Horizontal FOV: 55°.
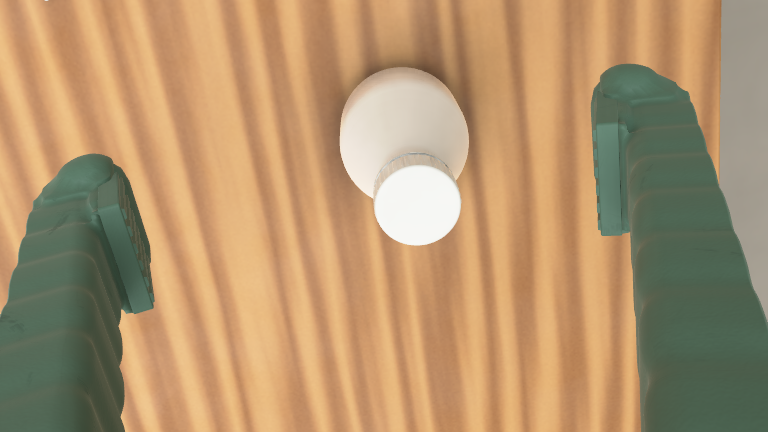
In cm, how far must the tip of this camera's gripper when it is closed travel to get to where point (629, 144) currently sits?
8.4

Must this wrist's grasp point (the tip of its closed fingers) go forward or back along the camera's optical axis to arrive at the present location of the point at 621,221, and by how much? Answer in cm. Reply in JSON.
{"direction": "back", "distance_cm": 3.6}

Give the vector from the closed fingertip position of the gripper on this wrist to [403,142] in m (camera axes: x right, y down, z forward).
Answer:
(0.015, -0.017, 0.080)

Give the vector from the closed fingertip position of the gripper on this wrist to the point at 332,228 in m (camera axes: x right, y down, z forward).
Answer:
(-0.023, 0.022, 0.184)

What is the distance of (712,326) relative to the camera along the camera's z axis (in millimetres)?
106

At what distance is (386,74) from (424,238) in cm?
11.2

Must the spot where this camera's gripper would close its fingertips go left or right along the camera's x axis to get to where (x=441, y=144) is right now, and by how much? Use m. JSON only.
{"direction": "right", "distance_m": 0.031}

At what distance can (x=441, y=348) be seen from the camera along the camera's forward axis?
17.73 inches

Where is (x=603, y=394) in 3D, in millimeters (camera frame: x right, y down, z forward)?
(139, 113, 468)

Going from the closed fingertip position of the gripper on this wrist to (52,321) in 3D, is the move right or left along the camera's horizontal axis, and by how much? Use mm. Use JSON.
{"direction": "left", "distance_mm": 58}

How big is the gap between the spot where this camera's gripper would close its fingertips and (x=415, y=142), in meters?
0.08

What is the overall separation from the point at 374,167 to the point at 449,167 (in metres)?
0.03

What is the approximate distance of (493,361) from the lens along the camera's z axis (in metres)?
0.46

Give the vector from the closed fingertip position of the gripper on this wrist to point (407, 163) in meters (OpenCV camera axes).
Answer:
(0.015, -0.006, 0.048)

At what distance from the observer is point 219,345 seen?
0.44 meters

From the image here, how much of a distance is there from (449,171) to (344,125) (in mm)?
84

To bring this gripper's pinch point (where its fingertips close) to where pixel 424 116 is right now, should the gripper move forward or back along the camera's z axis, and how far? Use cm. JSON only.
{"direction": "forward", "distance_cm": 9.5}

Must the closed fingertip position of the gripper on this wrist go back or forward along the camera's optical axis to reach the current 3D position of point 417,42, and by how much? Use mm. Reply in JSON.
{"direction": "forward", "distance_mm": 147}

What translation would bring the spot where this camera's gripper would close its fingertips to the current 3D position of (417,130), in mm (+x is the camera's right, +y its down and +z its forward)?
(21, -23, 86)

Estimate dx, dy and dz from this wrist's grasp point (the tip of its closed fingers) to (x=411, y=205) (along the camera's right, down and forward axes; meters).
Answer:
(0.017, 0.010, 0.052)
